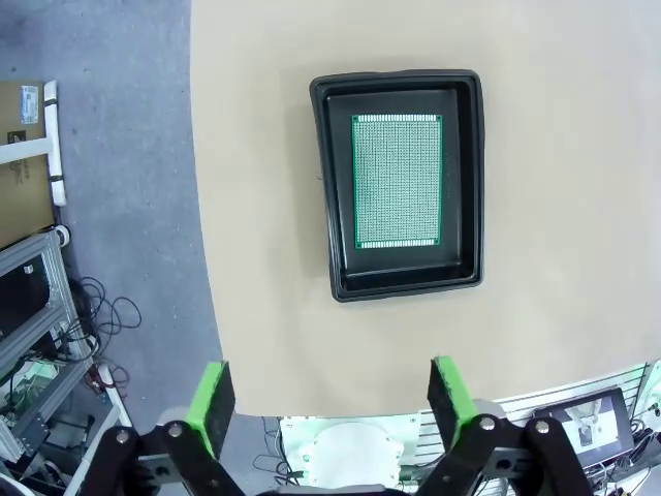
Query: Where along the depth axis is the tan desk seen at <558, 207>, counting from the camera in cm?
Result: The camera is 33.1 cm from the tan desk seen at <558, 207>.
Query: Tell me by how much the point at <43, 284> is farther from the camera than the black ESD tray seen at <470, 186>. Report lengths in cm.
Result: I'd say 77.7 cm.
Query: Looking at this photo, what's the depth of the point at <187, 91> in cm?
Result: 105.4 cm from the camera.
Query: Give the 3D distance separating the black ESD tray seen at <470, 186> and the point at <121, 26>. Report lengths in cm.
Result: They're about 128.1 cm apart.
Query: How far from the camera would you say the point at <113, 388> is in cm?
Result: About 146.9 cm from the camera.
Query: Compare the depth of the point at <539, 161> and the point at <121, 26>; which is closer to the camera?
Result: That would be the point at <539, 161>.
